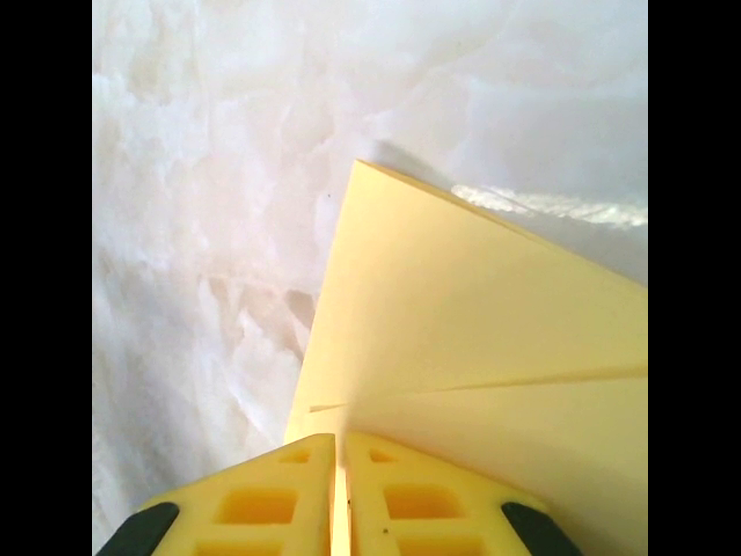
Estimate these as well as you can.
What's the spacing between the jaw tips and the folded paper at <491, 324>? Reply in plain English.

From the fingertips, the distance to the folded paper at <491, 324> comes to 4.4 centimeters.

